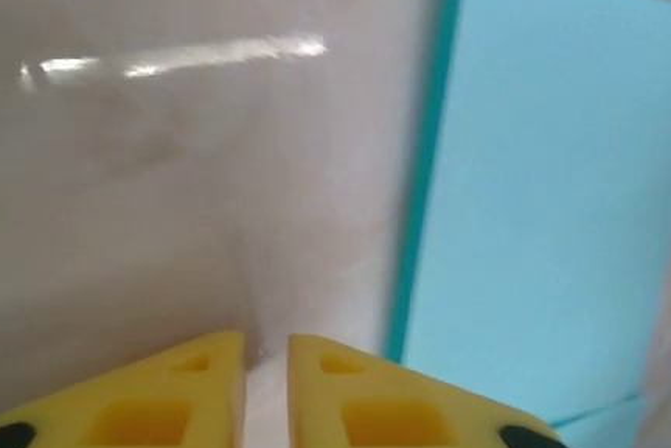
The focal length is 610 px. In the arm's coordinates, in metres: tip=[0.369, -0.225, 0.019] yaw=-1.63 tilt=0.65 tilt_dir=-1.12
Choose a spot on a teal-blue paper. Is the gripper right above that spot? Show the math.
Teal-blue paper: at (572, 75)
Spot straight below the gripper: (256, 353)
Offset right in the image ~ 0.074 m
Offset up in the image ~ 0.042 m
Image right, in the arm's axes = (cos(yaw), sin(yaw)) = (cos(-1.63), sin(-1.63)) = (-0.059, -0.998)
Image up, in the arm's axes = (-sin(yaw), cos(yaw)) = (0.998, -0.059)
Move = offset right * image right + offset up * image up = 0.074 * (-0.059, -0.998) + 0.042 * (0.998, -0.059) = (0.038, -0.076) m
New position = tip + move = (0.369, -0.225) + (0.038, -0.076) = (0.407, -0.301) m
Length of the move = sqrt(0.038**2 + (-0.076)**2) = 0.085 m
Lined up (within 0.02 m)? 0.085 >= 0.02, so no
